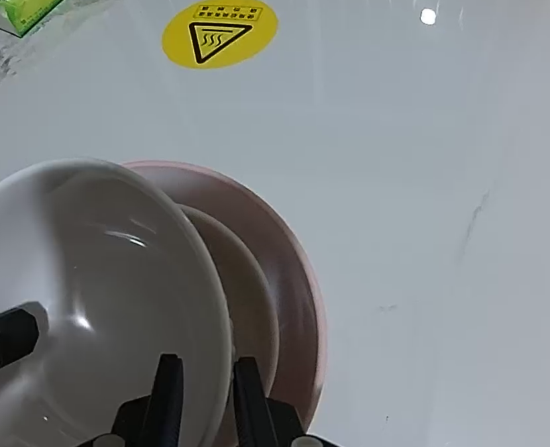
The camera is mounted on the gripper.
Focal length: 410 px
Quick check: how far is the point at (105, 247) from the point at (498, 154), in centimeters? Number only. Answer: 24.5
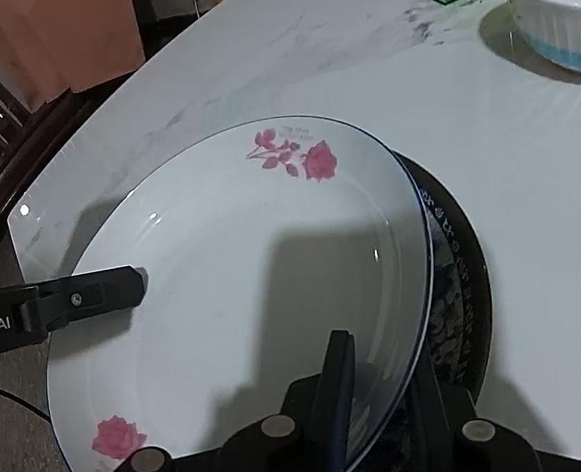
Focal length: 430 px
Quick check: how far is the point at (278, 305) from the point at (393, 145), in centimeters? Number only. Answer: 12.1
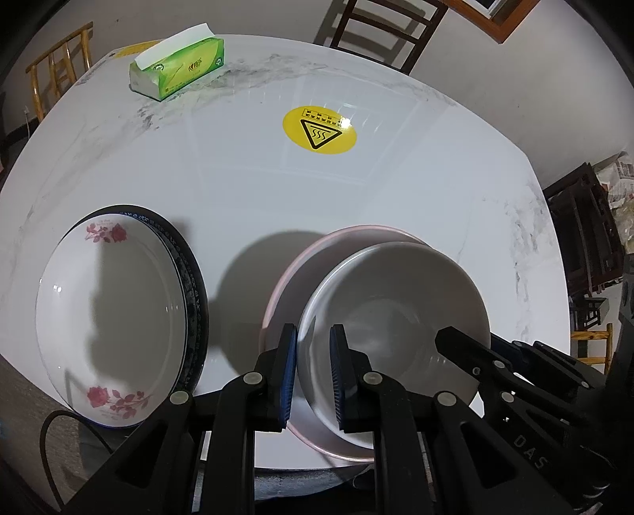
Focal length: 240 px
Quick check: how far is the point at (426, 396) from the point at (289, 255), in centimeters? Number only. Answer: 17.3
